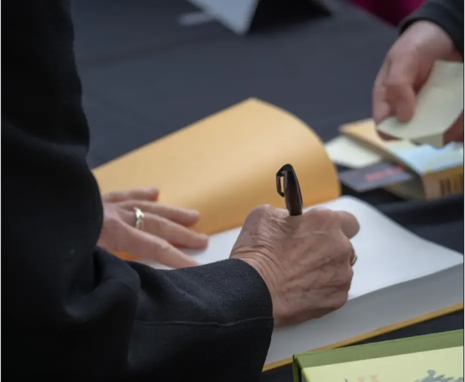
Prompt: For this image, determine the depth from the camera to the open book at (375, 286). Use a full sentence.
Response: Looking through the camera, the open book at (375, 286) is about 928 mm away.

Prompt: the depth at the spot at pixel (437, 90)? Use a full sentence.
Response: Relative to the camera, the spot at pixel (437, 90) sits at a depth of 1132 mm.

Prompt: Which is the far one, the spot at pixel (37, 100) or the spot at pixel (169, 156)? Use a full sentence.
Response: Of the spot at pixel (37, 100) and the spot at pixel (169, 156), the more distant from the viewpoint is the spot at pixel (169, 156).

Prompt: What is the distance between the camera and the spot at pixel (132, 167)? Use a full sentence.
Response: Measured from the camera, the spot at pixel (132, 167) is 1178 mm away.

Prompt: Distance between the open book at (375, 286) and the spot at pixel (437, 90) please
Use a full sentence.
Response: The open book at (375, 286) and the spot at pixel (437, 90) sit about 304 mm from each other.

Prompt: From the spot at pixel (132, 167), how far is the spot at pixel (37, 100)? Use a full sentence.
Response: A straight line from the spot at pixel (132, 167) to the spot at pixel (37, 100) would be 442 mm long.

